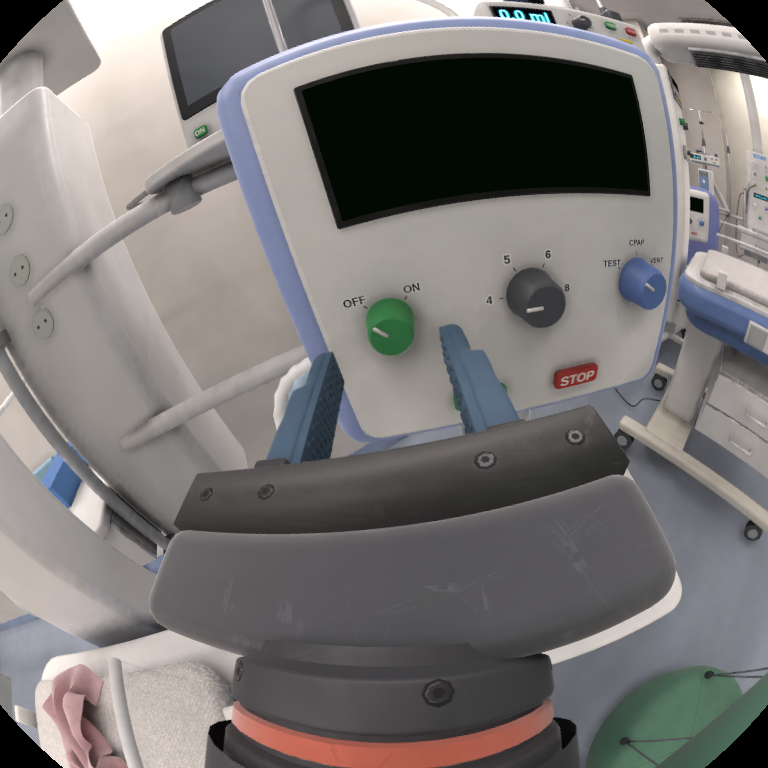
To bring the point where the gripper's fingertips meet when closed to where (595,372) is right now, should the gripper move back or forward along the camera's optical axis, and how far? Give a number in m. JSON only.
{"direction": "forward", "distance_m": 0.042}

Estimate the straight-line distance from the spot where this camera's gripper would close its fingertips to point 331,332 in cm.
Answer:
5.2

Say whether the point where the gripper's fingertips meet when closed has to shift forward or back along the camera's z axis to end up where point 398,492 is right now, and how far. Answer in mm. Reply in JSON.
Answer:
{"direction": "back", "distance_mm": 95}

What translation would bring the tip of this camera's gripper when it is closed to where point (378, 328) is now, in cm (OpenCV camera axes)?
(-0.6, -1.5, 0.7)

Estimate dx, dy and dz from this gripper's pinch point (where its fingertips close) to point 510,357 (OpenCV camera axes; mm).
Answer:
(84, -4, 43)

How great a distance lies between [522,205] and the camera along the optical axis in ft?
0.444

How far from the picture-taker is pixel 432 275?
0.535 ft

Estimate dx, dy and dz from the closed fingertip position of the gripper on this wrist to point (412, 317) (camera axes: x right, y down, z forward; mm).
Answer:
(14, -24, 19)

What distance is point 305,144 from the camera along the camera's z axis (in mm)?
118

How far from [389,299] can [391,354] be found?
0.032m

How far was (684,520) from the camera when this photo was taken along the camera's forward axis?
71.8 cm

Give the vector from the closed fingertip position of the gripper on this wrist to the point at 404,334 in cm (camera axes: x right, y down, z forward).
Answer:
(0.8, -1.2, 0.9)

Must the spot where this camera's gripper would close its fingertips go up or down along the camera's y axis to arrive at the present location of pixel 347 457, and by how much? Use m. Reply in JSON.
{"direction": "down", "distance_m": 0.032}

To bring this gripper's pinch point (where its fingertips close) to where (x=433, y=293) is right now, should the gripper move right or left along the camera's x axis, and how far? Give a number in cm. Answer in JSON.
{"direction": "right", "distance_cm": 2.6}

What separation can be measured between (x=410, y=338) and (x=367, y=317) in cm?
3.0

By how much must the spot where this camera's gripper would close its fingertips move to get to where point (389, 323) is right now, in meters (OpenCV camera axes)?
(0.000, -0.017, 0.005)

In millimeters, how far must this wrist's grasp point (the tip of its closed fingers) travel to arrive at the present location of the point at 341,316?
47

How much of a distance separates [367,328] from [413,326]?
26 millimetres

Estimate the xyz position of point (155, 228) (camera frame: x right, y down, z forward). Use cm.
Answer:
(-72.0, -49.0, 66.9)

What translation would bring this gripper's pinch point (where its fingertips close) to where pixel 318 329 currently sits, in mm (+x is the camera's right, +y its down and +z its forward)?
(-45, -21, 37)
